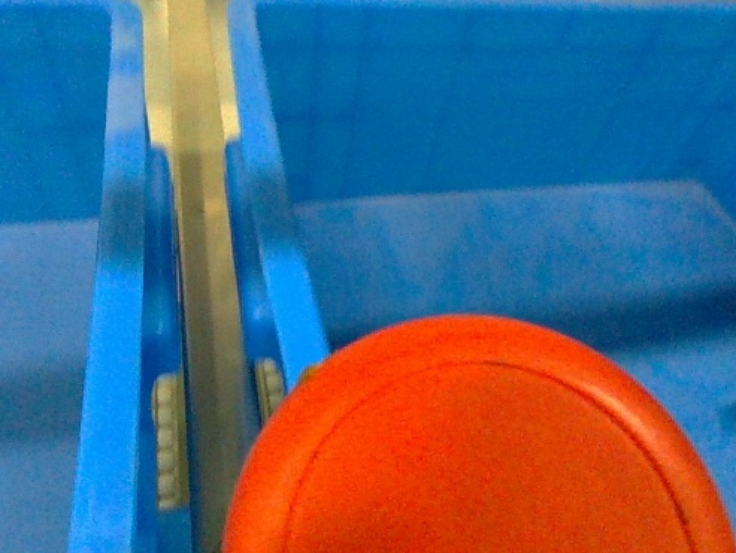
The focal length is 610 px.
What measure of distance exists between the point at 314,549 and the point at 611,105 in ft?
1.470

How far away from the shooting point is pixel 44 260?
377 mm

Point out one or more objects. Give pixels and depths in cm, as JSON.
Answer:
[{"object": "blue box", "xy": [273, 207], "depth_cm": 22.1}]

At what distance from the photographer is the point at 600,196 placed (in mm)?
503

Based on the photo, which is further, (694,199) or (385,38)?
(694,199)

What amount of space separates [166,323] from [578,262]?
0.339 m

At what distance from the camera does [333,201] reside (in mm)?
450

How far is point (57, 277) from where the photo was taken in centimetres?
37.0

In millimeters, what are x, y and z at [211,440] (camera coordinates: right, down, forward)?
(-82, 87, 317)

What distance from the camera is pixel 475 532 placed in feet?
0.225

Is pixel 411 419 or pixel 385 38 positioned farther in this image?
pixel 385 38

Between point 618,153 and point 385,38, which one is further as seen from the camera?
point 618,153

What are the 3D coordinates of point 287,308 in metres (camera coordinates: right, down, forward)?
(-0.025, 0.010, 0.190)

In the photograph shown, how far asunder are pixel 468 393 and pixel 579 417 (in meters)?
0.015

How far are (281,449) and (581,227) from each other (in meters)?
0.446

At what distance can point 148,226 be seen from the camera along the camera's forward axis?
21.2 cm

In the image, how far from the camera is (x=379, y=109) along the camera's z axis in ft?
1.291

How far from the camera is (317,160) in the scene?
41.6cm
